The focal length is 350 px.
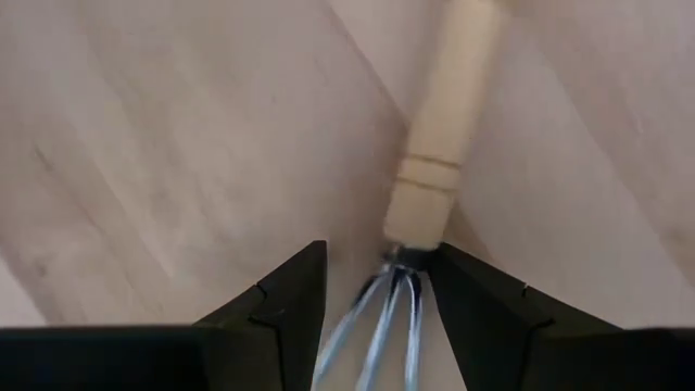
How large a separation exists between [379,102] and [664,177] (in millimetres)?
86

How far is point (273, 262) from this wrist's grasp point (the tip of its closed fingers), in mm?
34

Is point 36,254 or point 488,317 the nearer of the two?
point 488,317

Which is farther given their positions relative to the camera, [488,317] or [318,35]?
[318,35]

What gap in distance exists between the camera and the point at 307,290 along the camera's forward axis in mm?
79

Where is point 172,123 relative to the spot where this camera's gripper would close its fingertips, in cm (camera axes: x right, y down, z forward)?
(-6.6, -4.3, 0.1)

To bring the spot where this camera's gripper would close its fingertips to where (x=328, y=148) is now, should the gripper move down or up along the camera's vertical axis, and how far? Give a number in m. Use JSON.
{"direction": "up", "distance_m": 0.035}

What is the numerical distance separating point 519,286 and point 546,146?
0.166ft

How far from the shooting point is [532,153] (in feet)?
0.340

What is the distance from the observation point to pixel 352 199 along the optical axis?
0.108 meters

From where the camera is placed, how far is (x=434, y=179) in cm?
9.2

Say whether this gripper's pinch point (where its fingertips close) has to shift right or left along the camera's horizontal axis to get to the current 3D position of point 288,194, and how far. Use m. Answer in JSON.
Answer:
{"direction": "left", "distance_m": 0.029}

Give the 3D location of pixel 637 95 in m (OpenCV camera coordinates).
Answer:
(0.084, -0.030, 0.101)

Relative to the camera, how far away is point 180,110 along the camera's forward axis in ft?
0.360

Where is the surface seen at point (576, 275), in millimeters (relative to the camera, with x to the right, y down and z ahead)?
(68, 23, 105)

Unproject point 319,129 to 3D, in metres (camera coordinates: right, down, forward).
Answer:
(-0.009, -0.021, 0.107)

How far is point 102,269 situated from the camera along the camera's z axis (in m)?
0.114

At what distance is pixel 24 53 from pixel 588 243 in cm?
18.6

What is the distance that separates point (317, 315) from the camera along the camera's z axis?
8.9 cm

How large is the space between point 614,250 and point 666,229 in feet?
0.052

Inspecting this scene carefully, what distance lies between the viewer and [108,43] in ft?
0.361

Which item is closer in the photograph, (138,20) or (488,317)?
(488,317)

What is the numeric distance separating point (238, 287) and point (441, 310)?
63 mm

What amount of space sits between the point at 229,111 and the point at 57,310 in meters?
0.089

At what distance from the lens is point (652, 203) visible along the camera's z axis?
0.103m
